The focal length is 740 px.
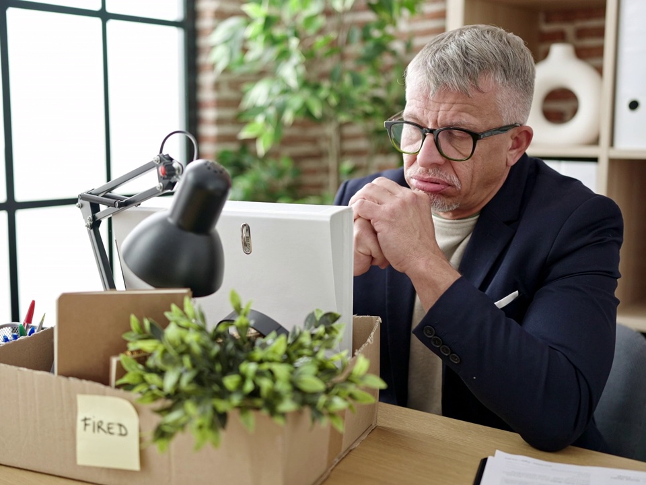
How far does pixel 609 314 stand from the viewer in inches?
51.6

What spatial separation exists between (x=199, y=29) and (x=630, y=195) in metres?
1.83

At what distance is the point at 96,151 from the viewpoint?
9.28 ft

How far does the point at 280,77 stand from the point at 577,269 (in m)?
1.69

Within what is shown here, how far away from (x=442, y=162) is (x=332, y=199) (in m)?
1.57

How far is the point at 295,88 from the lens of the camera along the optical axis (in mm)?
2758

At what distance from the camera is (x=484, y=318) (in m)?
1.18

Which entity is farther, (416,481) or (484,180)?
(484,180)

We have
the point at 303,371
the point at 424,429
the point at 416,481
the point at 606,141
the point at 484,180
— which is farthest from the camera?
the point at 606,141

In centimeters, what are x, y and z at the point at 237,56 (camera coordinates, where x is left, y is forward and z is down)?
(32, 277, -69)

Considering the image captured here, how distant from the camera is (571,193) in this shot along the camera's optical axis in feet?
4.99

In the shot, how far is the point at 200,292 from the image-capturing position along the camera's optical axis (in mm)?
921

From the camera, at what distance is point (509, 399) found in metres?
1.15

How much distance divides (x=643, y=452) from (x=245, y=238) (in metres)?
1.65

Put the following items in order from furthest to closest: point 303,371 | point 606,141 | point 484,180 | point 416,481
point 606,141, point 484,180, point 416,481, point 303,371

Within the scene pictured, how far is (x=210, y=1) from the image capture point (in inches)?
121

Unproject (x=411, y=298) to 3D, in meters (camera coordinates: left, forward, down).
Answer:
(-0.18, 1.55, 0.11)

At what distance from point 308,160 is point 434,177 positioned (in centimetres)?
205

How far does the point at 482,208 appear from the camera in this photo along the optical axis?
5.27ft

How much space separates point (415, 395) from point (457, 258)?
1.00 feet

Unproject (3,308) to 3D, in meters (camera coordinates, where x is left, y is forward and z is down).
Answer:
(1.10, 2.54, 0.23)

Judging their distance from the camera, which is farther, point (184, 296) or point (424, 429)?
point (424, 429)

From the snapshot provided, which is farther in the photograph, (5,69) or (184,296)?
(5,69)
